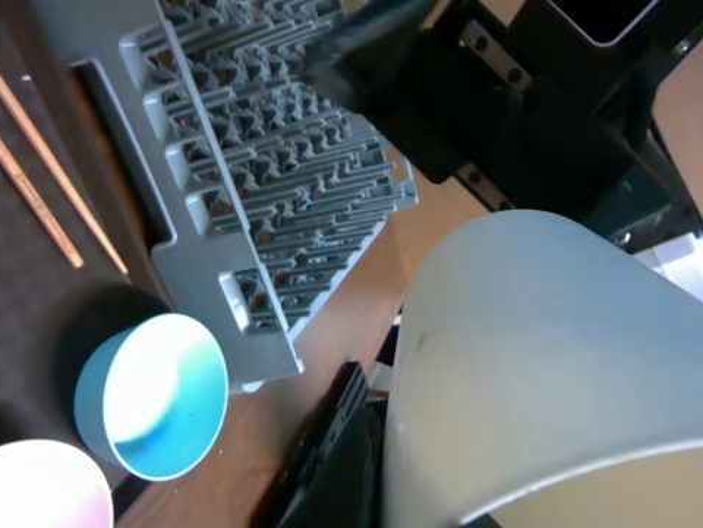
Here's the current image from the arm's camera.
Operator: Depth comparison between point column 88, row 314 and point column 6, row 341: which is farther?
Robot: point column 88, row 314
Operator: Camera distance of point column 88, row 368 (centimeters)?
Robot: 34.4 cm
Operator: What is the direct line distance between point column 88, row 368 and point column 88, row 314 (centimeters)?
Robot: 4.1 cm
